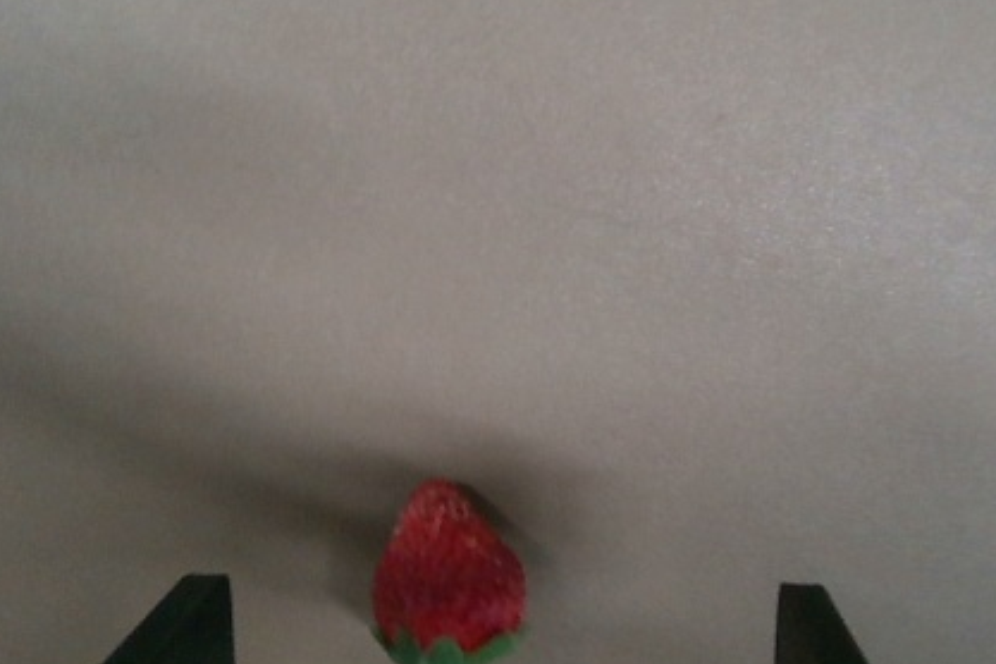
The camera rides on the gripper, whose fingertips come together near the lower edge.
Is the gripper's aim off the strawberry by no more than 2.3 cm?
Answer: Yes.
